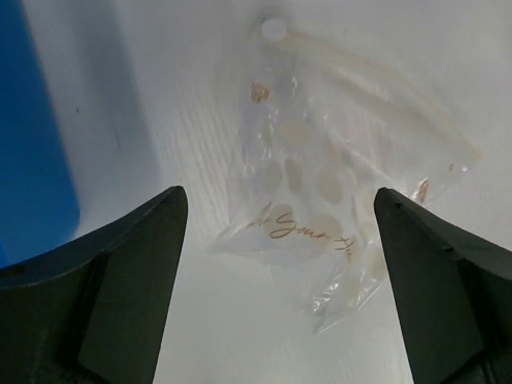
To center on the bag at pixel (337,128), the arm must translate right.
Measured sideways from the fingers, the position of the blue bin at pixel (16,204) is 13.1 cm to the left.
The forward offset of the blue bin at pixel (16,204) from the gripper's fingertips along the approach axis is 2.2 cm.
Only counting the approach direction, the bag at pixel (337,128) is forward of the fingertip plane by 10.7 cm.
